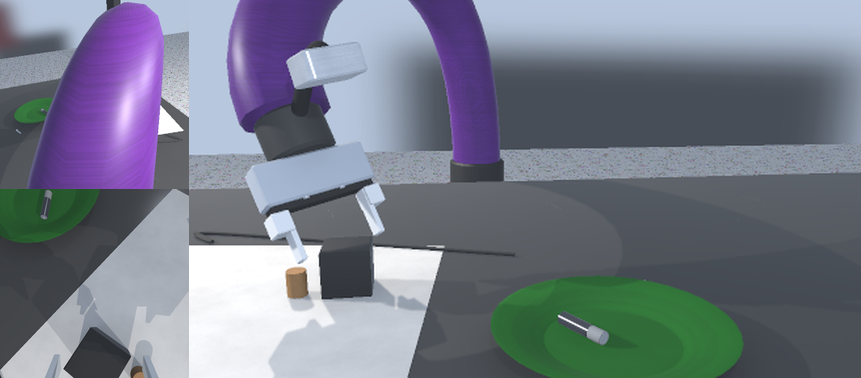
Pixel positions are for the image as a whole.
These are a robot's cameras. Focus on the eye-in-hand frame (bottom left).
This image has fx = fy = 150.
Relative to where the hand is now, is the battery left or right? Answer: left
how should the end effector move to reach the plate, relative to itself
In cm, please. Number only. Positive means right and down and forward. Answer: [-11.8, -14.5, +14.6]
